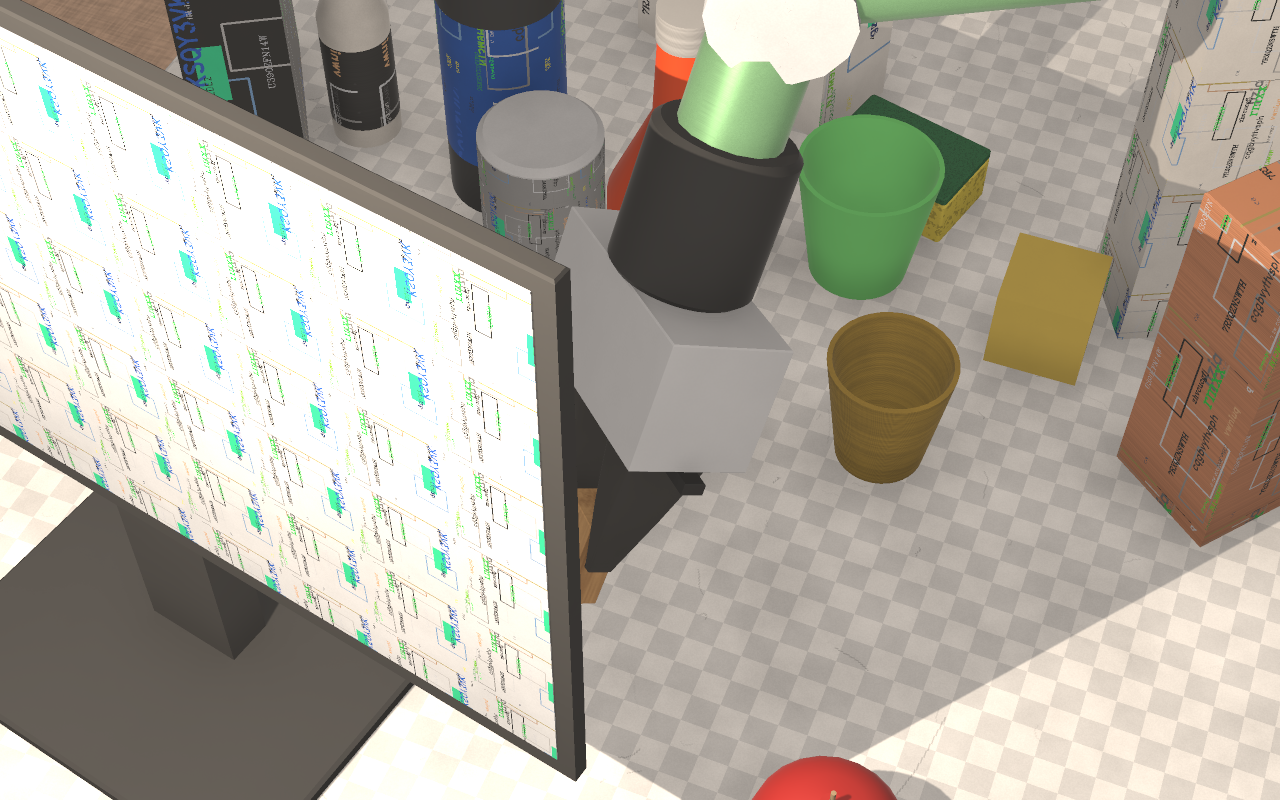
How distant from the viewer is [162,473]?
817 mm

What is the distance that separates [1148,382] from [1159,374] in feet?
0.042

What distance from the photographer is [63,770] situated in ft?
3.048

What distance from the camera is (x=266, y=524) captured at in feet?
2.591

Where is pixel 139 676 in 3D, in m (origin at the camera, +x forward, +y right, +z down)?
(0.952, -0.256, 0.141)

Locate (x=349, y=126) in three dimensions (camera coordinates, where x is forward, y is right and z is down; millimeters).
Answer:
(1204, -188, -177)

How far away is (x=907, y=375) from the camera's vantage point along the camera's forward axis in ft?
3.436

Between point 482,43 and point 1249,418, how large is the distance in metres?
0.470

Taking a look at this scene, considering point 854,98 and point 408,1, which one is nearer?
point 854,98

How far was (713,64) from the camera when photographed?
72.6 centimetres

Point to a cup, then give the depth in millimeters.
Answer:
(892, 379), 1053 millimeters

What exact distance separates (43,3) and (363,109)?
1740mm

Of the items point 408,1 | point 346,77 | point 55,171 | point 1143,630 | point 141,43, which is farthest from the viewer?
point 141,43

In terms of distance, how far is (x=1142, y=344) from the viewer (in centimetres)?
111.3

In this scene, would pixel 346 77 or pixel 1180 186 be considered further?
pixel 346 77

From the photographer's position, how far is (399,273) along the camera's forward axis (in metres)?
0.593

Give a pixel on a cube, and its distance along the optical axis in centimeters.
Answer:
[1046,308], 105.6 centimeters

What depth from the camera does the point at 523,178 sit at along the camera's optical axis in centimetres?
104.8

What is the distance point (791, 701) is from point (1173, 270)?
13.51 inches
